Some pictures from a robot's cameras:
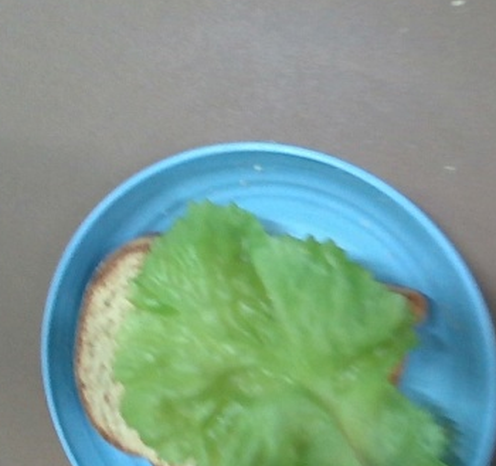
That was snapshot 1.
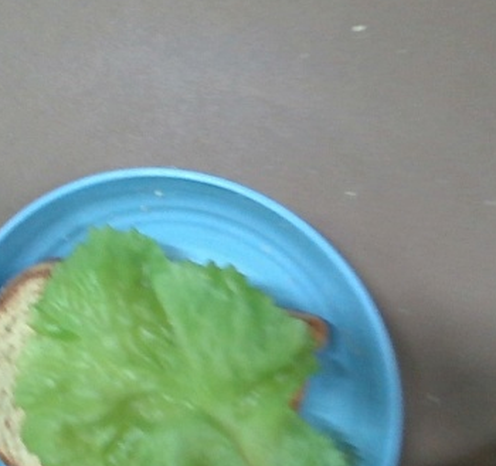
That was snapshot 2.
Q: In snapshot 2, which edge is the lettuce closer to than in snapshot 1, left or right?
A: left
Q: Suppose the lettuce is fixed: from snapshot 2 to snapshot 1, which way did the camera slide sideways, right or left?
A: left
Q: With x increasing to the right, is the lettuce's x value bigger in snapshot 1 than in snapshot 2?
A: yes
